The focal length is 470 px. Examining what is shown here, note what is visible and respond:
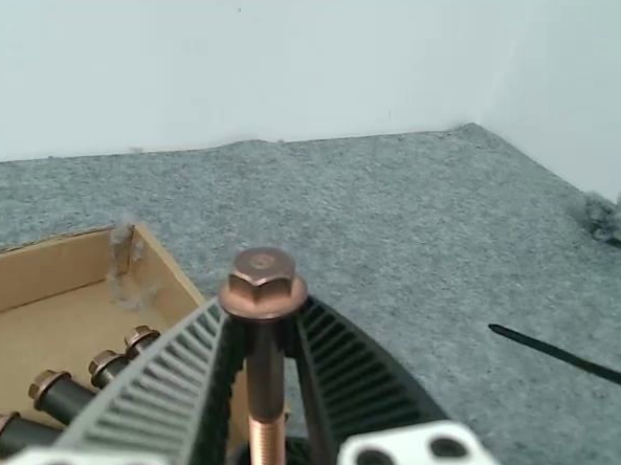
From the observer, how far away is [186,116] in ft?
1.646

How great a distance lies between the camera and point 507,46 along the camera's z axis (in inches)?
28.89

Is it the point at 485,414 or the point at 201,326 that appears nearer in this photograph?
the point at 201,326

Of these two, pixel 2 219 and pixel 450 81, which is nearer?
pixel 2 219

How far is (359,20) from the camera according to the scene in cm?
55.3

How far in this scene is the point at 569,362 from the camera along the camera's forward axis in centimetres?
38.6

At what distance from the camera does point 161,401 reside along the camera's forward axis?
8.7 centimetres

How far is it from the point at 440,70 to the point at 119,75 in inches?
17.52

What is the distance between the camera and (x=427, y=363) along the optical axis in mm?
351

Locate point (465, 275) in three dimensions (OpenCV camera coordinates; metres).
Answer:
(0.147, 0.041, 0.449)

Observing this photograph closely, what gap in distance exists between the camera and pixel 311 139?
618mm

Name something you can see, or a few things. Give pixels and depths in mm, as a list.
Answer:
- copper hex-head bolt (264, 283): 111 mm

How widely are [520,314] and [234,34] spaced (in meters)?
0.382

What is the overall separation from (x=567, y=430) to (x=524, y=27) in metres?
0.607

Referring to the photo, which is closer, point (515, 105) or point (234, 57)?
point (234, 57)

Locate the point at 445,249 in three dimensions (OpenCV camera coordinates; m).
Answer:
(0.136, 0.017, 0.476)

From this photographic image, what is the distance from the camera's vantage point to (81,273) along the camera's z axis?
31.1 centimetres

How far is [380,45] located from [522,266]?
12.39 inches
